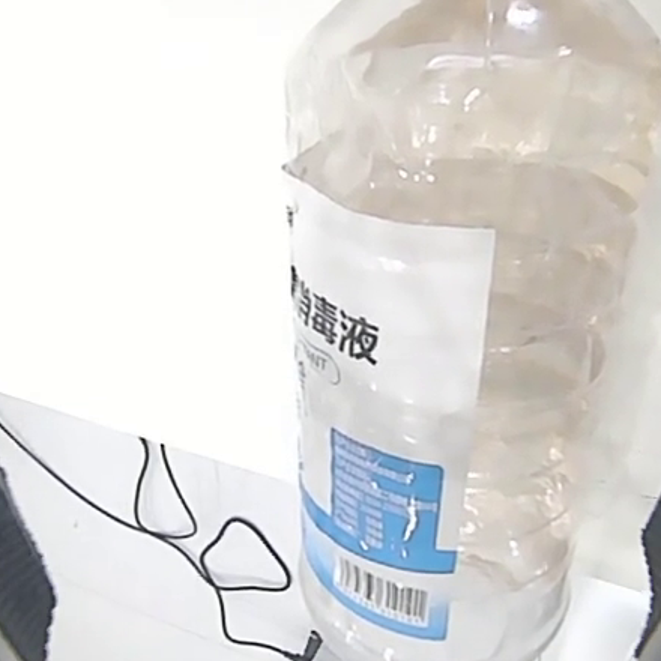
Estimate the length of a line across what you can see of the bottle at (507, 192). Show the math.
True span ≈ 5.6 cm
Opposite edges: (288, 146), (634, 219)
Span in the image = √((634 - 288)² + (219 - 146)²) = 354 px
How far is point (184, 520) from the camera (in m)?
1.247
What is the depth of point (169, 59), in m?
0.180
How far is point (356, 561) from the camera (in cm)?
14.0
